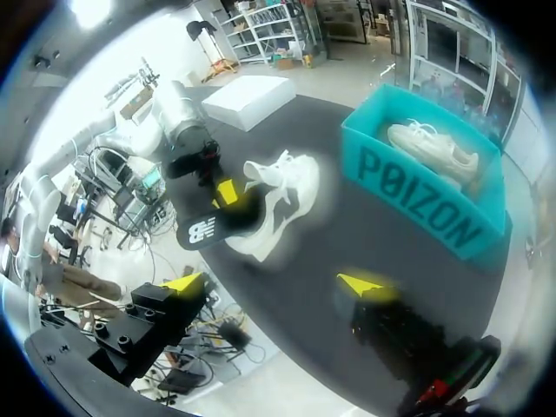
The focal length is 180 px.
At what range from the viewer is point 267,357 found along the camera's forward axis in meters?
0.804

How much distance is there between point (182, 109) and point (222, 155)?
0.316 meters

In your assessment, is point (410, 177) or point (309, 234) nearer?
point (410, 177)

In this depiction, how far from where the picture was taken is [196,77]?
133.37 inches

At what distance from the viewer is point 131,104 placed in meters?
2.584

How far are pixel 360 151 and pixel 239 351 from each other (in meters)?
1.149

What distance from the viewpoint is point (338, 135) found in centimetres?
51.2

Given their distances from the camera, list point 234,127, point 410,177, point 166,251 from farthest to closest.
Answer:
point 166,251, point 234,127, point 410,177

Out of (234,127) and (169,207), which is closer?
(234,127)

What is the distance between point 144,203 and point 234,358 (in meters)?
1.795

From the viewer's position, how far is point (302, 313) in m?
0.327

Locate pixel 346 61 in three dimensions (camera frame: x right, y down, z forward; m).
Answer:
(1.433, -2.891, 2.436)

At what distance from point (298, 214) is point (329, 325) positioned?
25.3 centimetres

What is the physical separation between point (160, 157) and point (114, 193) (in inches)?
82.27

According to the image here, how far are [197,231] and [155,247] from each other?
5.675ft

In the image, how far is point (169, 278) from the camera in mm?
1368

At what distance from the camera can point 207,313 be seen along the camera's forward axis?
3.341ft

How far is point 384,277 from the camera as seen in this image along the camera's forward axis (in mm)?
304

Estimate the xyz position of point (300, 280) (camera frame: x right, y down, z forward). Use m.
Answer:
(0.059, 0.144, 0.361)

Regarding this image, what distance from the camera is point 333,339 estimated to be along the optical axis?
28.2 cm

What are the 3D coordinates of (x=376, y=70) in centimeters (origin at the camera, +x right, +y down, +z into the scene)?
(178.0, -238.4, 204.2)

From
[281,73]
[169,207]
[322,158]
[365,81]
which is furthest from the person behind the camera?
[281,73]

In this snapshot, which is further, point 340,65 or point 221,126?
point 340,65
